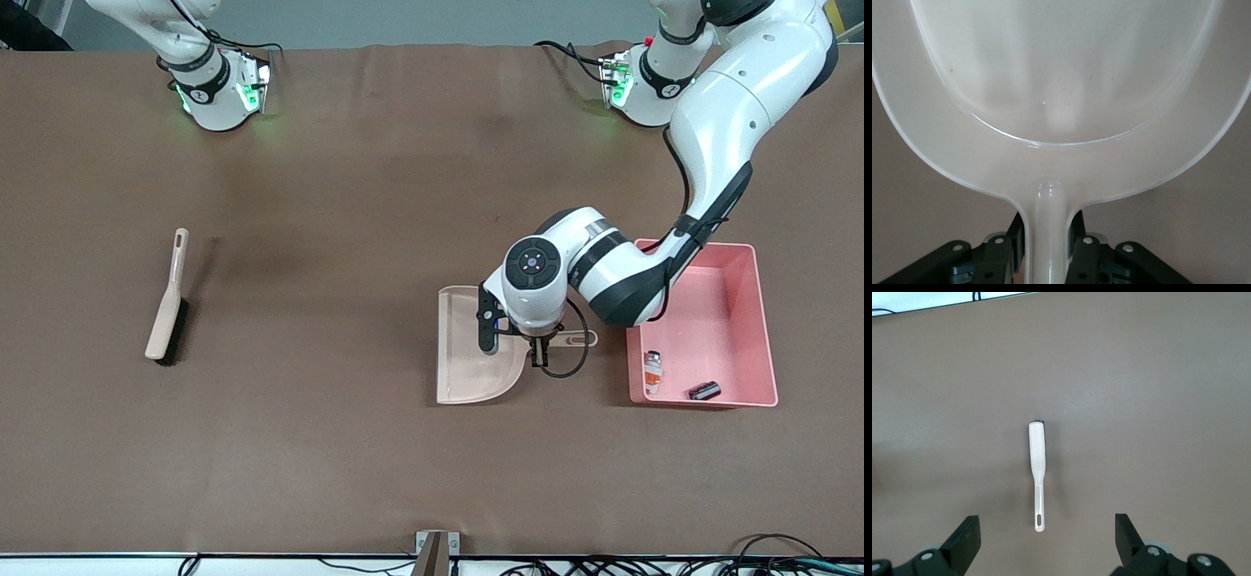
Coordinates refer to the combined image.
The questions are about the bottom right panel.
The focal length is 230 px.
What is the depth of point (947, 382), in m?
0.625
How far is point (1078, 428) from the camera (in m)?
0.632
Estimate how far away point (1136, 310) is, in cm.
61.6
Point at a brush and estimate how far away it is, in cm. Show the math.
Position in the image: (1038, 469)
Edges: (1036, 421), (1041, 531)
Apparent size = sqrt((1041 - 1036)^2 + (531 - 421)^2) = 110 px
Actual size: about 26.9 cm
Distance = focal length * actual size / apparent size = 230 * 26.9 / 110 = 56.2 cm
